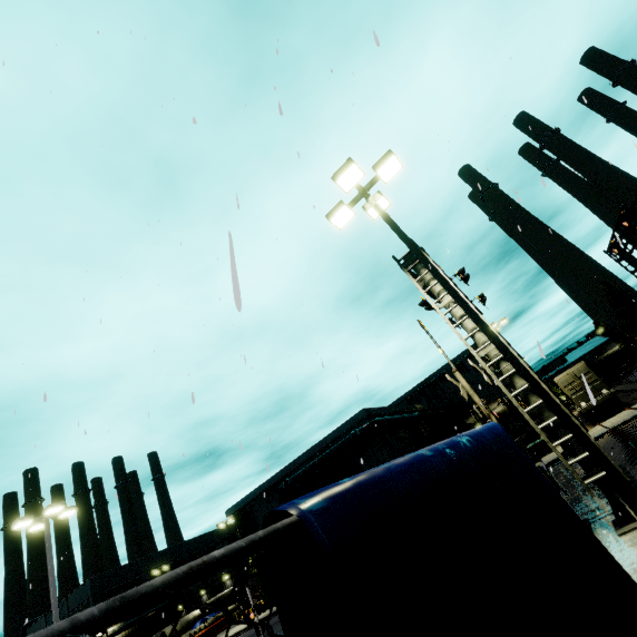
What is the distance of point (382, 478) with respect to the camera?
1.43m

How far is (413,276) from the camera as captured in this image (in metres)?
12.1

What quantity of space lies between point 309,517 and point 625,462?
1822cm

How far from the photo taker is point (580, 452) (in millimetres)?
8606

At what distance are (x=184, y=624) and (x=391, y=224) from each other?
63687 millimetres

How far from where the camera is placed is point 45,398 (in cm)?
331

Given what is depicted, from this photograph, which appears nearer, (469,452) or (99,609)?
(99,609)

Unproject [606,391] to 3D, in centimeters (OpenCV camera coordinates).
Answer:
(2142, 539, 2659)

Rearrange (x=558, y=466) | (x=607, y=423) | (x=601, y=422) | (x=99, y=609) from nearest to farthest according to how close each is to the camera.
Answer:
(x=99, y=609), (x=558, y=466), (x=607, y=423), (x=601, y=422)

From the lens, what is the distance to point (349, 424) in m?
34.8

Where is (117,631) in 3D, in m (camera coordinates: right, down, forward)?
(-29.65, 46.23, 52.23)

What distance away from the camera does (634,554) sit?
6.80 meters

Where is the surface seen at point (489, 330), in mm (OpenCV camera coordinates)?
(3627, 238, 7570)

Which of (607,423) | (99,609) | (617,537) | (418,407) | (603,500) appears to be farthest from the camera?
(418,407)

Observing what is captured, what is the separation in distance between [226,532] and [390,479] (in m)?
90.4

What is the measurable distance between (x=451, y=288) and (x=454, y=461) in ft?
21.6

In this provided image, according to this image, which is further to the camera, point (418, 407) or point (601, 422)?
point (418, 407)

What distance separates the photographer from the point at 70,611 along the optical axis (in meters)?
56.5

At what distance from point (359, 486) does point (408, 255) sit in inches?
449

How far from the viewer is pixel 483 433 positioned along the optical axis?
326cm

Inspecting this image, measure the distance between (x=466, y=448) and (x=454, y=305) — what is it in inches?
342

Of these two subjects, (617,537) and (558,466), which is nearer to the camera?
(617,537)

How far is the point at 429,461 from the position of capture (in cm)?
188
